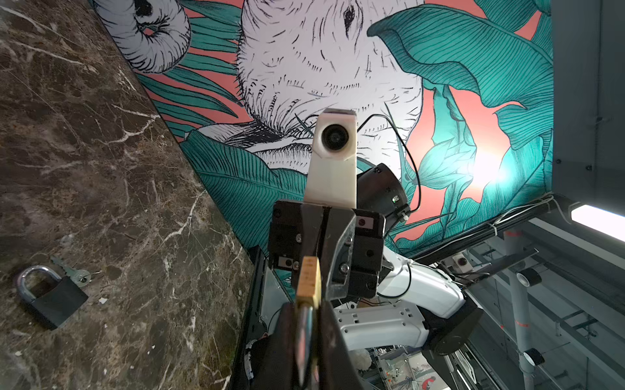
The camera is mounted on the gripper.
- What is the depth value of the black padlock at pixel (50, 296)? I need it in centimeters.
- 18.7 centimeters
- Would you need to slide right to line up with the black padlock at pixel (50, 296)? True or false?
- false
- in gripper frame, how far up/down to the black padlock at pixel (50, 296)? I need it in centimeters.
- 7.4 centimeters down
